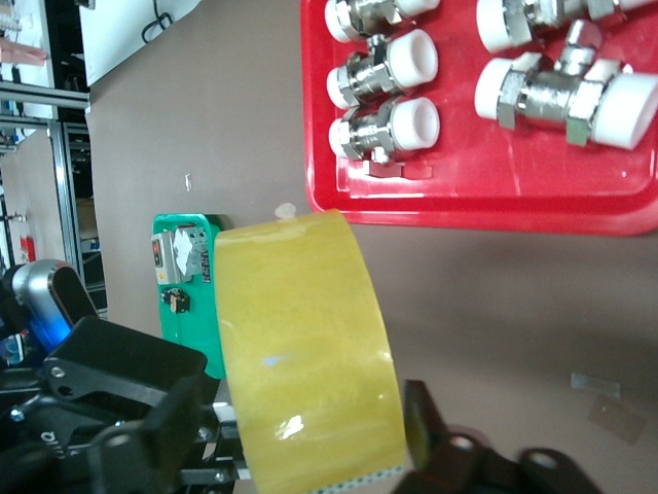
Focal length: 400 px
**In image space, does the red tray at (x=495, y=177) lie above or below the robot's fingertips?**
Above.

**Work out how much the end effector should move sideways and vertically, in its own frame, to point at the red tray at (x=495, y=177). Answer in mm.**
144 mm to the right, 98 mm up.

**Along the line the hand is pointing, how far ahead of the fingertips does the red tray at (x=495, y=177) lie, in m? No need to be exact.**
0.17 m.

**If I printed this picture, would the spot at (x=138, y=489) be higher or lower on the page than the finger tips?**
Lower.

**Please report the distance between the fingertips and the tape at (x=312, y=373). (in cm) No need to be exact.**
5 cm.

